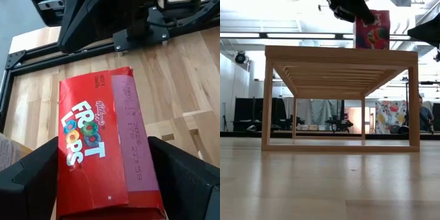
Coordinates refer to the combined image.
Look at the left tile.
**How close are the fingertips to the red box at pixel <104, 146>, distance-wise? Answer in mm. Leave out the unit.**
27

